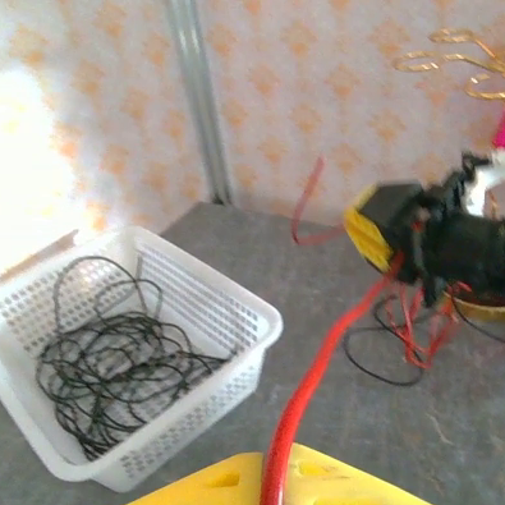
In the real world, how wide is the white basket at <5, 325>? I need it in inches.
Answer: 10.5 in
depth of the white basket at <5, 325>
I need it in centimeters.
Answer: 65.0 cm
